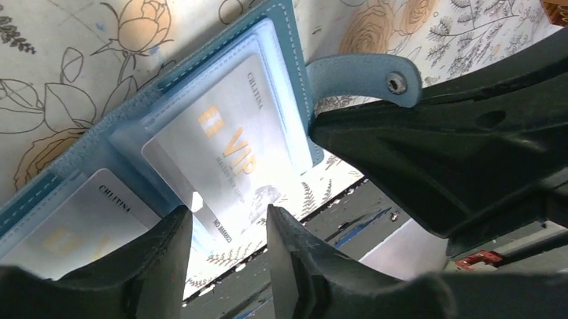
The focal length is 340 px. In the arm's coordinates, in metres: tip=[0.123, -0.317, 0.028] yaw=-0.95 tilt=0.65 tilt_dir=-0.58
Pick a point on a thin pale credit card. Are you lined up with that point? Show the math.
Thin pale credit card: pixel (216, 155)
Going straight down, the gripper lands at: (223, 205)
Error right in the picture ≈ -0.003 m
Error up in the picture ≈ 0.029 m
Picture right, in the arm's axes = (cos(yaw), sin(yaw)) = (cos(-0.95), sin(-0.95)) = (0.582, -0.813)
Picture up, in the arm's axes = (-sin(yaw), cos(yaw)) = (0.813, 0.582)
Move = error right * picture right + error up * picture up = -0.003 * (0.582, -0.813) + 0.029 * (0.813, 0.582) = (0.022, 0.019) m
Goal = tip + move = (0.123, -0.317) + (0.022, 0.019) = (0.145, -0.298) m
Length of the move = sqrt(0.022^2 + 0.019^2) = 0.029 m
Lined up (within 0.02 m)? 0.029 >= 0.02, so no
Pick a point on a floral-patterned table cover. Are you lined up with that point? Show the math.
Floral-patterned table cover: pixel (29, 51)
Going straight down, the gripper lands at: (223, 205)
Error right in the picture ≈ -0.054 m
Error up in the picture ≈ 0.076 m
Picture right, in the arm's axes = (cos(yaw), sin(yaw)) = (cos(-0.95), sin(-0.95)) = (0.582, -0.813)
Picture up, in the arm's axes = (-sin(yaw), cos(yaw)) = (0.813, 0.582)
Move = error right * picture right + error up * picture up = -0.054 * (0.582, -0.813) + 0.076 * (0.813, 0.582) = (0.030, 0.088) m
Goal = tip + move = (0.123, -0.317) + (0.030, 0.088) = (0.153, -0.229) m
Length of the move = sqrt(0.030^2 + 0.088^2) = 0.093 m
Lined up (within 0.02 m)? 0.093 >= 0.02, so no
